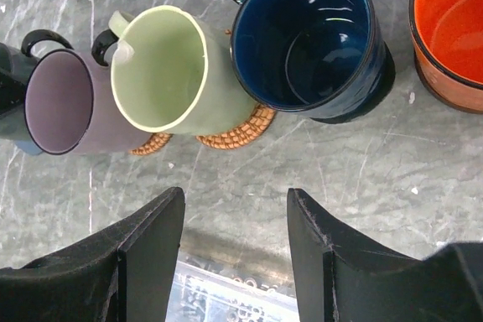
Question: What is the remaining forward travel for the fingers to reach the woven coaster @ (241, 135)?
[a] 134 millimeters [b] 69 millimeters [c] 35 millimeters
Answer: a

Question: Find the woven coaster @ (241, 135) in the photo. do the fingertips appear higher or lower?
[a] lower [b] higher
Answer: a

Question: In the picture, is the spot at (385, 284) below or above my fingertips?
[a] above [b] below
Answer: b

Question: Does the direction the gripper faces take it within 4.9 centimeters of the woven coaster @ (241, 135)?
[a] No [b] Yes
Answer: a

